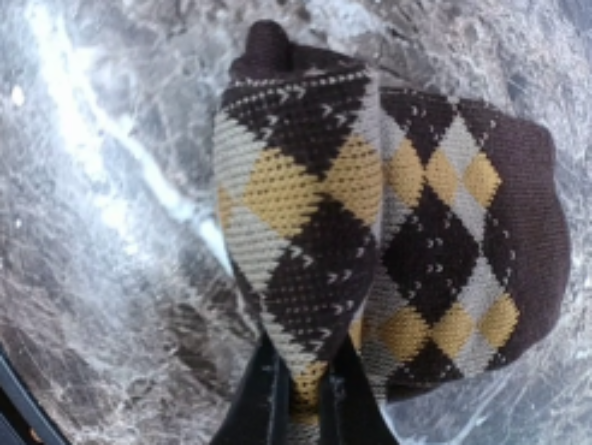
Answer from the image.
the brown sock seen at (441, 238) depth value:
8.9 cm.
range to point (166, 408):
10.3 cm.
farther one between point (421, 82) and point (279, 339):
Point (421, 82).
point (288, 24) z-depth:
9.0 cm.
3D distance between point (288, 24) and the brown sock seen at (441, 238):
6.6 cm.
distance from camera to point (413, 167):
8.9 cm.
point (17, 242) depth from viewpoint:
8.6 cm.
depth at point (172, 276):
9.6 cm.
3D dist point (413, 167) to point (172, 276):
6.6 cm.
